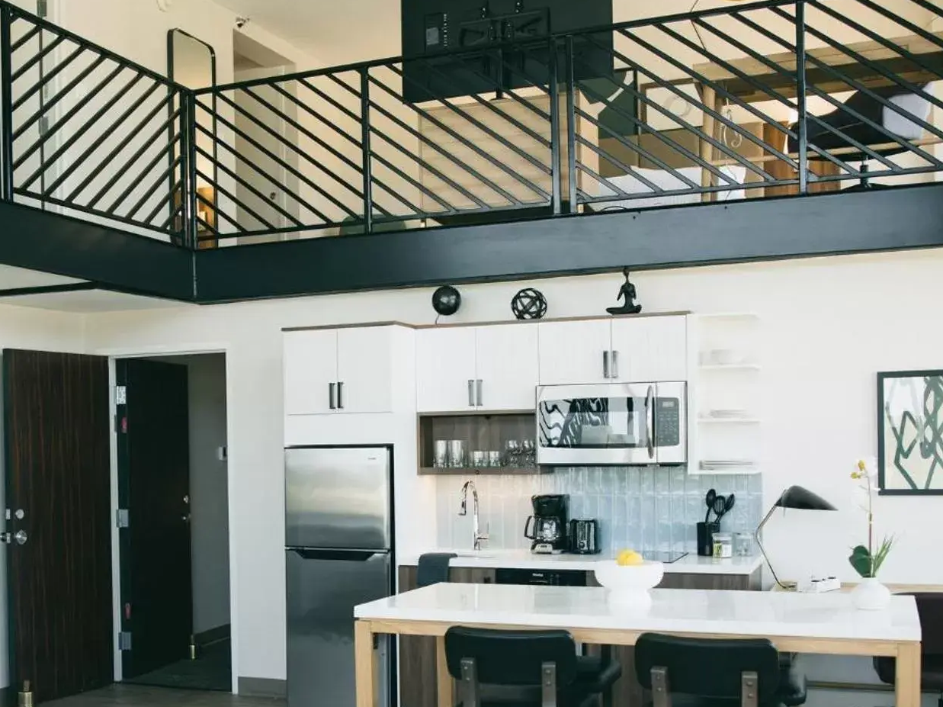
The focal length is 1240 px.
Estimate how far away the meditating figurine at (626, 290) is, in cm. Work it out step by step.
Opposite edges: (623, 270), (623, 315)
True size ≈ 24.2 cm
Size in pixels = 315 - 270 = 45 px
Distance from the camera = focal length × true size / size in pixels = 1240 × 24.2 / 45 = 666.8 cm
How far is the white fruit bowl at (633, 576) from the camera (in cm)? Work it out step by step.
Opposite edges: (595, 576), (663, 576)
True size ≈ 25.6 cm
Size in pixels = 663 - 595 = 68 px
Distance from the camera = focal length × true size / size in pixels = 1240 × 25.6 / 68 = 466.8 cm
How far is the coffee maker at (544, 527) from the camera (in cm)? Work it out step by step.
Opposite edges: (545, 494), (545, 553)
True size ≈ 33.3 cm
Size in pixels = 553 - 494 = 59 px
Distance from the camera = focal length × true size / size in pixels = 1240 × 33.3 / 59 = 699.9 cm
